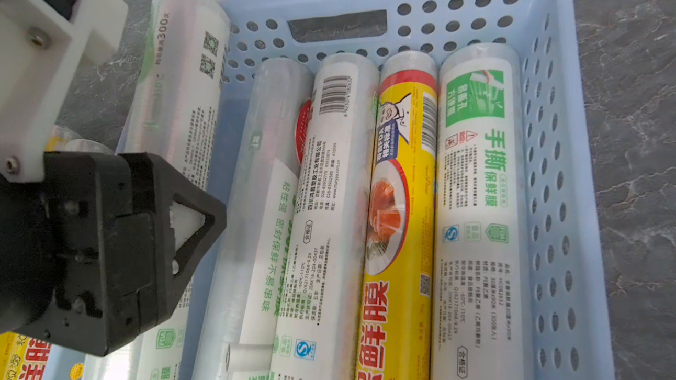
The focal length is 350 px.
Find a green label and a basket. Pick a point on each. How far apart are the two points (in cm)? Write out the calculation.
Green label: pixel (474, 97), depth ≈ 21.1 cm
Basket: pixel (508, 1), depth ≈ 20.7 cm
Gap in the image plane ≈ 5.5 cm
Depth gap = 21.1 − 20.7 = 0.4 cm
Distance = √(gap in the image plane² + depth gap²) = √(5.5² + 0.4²) = 5.5 cm
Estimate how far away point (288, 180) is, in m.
0.24
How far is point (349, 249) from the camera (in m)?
0.21
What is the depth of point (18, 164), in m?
0.12
